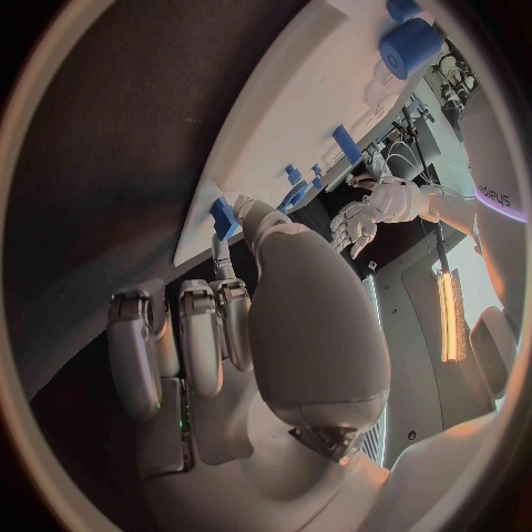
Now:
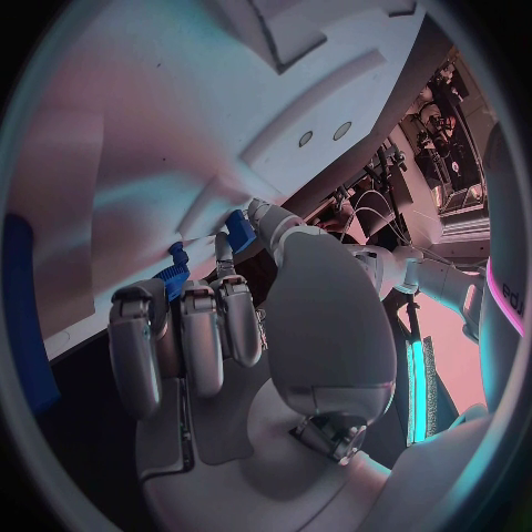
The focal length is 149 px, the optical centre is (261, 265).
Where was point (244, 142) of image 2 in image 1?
[350, 126]
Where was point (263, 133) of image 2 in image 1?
[355, 123]
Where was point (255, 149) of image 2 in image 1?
[353, 128]
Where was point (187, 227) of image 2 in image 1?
[325, 157]
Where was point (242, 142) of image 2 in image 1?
[350, 126]
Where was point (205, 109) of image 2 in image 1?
[350, 118]
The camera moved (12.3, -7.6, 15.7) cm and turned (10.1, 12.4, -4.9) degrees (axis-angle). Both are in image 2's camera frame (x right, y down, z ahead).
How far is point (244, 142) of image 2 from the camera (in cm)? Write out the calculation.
Same point in image 1: (350, 126)
Lens distortion: too large to triangulate
Estimated depth ≈ 7.5 cm
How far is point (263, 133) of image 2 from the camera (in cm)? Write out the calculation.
Same point in image 1: (355, 123)
Lens distortion: too large to triangulate
Estimated depth ≈ 7.6 cm
